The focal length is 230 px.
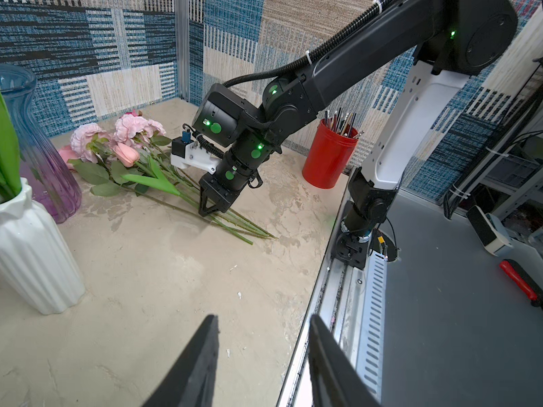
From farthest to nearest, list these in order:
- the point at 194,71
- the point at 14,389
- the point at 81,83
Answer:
the point at 194,71, the point at 81,83, the point at 14,389

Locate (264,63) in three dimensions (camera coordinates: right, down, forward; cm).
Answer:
(-2.6, -43.6, 74.6)

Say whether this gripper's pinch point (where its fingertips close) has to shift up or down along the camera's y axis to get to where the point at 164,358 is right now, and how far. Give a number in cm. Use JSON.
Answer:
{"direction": "down", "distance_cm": 14.3}

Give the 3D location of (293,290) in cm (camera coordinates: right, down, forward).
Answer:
(3.9, 14.6, 41.5)

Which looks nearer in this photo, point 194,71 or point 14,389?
point 14,389

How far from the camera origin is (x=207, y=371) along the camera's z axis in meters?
0.072

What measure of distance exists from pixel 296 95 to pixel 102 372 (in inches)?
16.05

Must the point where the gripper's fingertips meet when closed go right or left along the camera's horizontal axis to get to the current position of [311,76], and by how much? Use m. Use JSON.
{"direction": "right", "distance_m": 0.055}

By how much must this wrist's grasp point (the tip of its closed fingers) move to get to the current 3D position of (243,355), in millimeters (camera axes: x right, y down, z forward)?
(-37, 152, 228)

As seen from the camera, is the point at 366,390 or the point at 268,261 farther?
the point at 268,261

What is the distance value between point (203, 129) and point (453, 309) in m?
0.564

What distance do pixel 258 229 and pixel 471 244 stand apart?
57.9 cm

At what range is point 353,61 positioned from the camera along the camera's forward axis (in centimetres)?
28.9

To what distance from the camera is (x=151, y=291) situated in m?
0.355

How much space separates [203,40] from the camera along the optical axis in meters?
0.796

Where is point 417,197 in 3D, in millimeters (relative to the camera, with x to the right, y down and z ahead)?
(466, -19, 741)

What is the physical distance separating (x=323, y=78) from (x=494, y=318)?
55.3 centimetres

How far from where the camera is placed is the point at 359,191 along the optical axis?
0.468m

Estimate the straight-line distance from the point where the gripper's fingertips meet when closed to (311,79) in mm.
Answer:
289

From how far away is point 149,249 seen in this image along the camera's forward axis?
0.403 m

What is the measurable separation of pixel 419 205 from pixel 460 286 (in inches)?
10.38

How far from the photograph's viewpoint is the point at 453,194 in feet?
2.267

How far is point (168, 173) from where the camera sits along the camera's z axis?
20.65 inches

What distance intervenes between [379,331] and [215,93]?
1.444 feet

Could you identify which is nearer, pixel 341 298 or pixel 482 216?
pixel 341 298

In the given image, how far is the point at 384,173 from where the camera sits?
0.415m

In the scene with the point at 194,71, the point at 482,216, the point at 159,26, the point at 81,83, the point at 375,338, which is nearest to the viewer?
the point at 375,338
